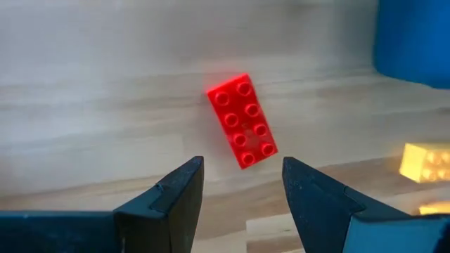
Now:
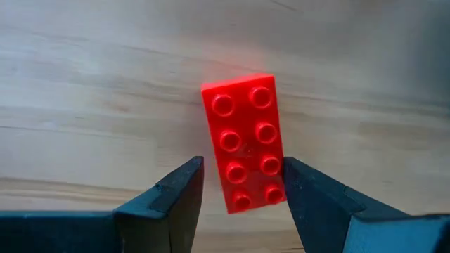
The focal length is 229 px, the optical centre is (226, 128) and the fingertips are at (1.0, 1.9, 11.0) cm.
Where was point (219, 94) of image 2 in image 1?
[217, 92]
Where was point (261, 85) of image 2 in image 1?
[242, 81]
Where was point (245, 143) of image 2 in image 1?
[241, 119]
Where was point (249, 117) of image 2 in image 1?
[240, 102]
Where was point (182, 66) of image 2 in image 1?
[187, 80]
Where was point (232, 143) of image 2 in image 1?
[233, 121]
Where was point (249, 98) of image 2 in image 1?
[237, 91]
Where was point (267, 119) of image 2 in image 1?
[251, 101]
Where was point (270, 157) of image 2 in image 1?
[259, 125]
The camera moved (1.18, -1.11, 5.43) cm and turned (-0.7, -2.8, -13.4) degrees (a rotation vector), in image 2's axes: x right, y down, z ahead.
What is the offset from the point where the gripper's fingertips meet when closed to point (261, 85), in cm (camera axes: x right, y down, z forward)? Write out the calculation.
In image 1: (242, 81)
Lens distortion: small
With the camera's turn undone = (242, 81) rotated by (0.7, 2.8, 13.4) degrees = (264, 84)
Disparity in x = 264 - 261 = 3 px, too small to triangulate
Depth by eye ~ 9.8 cm
Right of the camera = (x - centre x) * depth / focal length = (261 - 226) * 9.8 / 229 = 1.5 cm
Down from the camera = (y - centre y) * depth / focal length = (85 - 128) * 9.8 / 229 = -1.8 cm
From the fingertips = (right, down, depth) - fingertips = (1.5, -1.8, 9.8) - (1.0, 1.9, 11.0) = (0.5, -3.7, -1.2) cm
Would the fingertips close on that exact spot? no
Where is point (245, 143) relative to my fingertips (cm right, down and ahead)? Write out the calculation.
In image 1: (241, 119)
Lens distortion: small
With the camera's turn undone = (241, 119) rotated by (0.7, 2.8, 13.4) degrees = (254, 121)
Disparity in y = 121 - 143 = -22 px
Pixels from centre = 121 - 128 = -7 px
Depth = (focal length * move down - pixels from centre * move ahead) / disparity = (229 * (-1.11) - (-7) * 5.43) / (-22) = (-254.19 - (-38.01)) / (-22) = -216.18 / (-22) = 9.8 cm
Right of the camera = (x - centre x) * depth / focal length = (245 - 226) * 9.8 / 229 = 0.8 cm
Down from the camera = (y - centre y) * depth / focal length = (143 - 128) * 9.8 / 229 = 0.6 cm
From the fingertips = (right, down, depth) - fingertips = (0.8, 0.6, 9.8) - (1.0, 1.9, 11.0) = (-0.2, -1.3, -1.2) cm
Would the fingertips close on that exact spot? maybe
